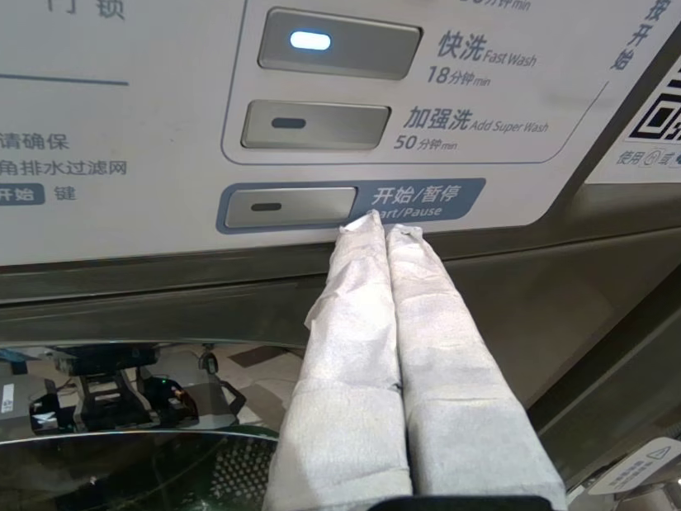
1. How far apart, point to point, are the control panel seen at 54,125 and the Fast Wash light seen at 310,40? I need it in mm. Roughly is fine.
41 millimeters
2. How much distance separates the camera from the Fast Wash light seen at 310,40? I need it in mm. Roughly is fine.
85 millimeters
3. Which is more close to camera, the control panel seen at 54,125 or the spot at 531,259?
The control panel seen at 54,125
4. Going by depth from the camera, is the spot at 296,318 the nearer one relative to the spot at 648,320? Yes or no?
Yes
